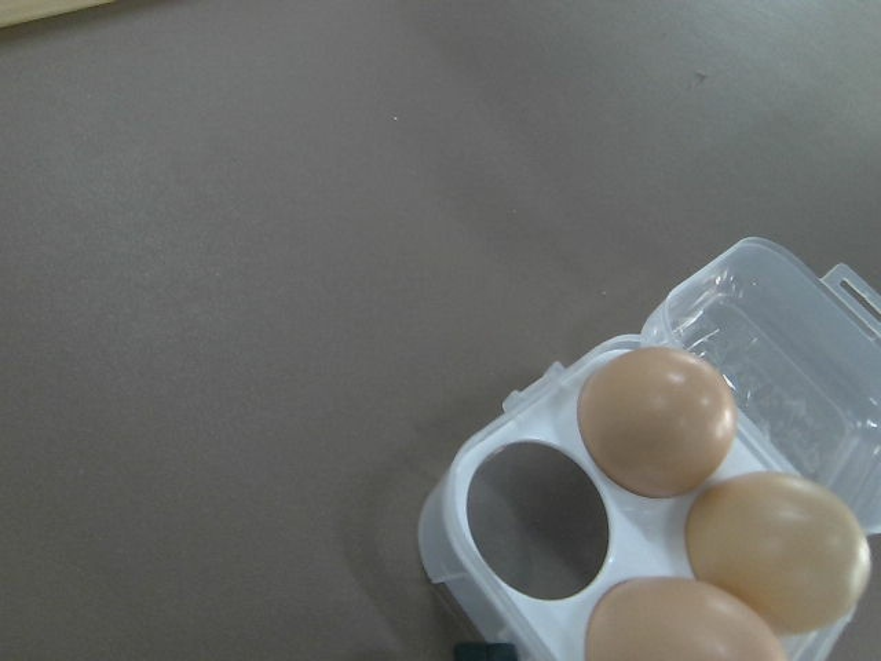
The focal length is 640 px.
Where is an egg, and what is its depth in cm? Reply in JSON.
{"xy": [655, 409], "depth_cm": 16.7}
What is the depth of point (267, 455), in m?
0.188
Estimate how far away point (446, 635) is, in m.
0.177
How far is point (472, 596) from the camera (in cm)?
16.7
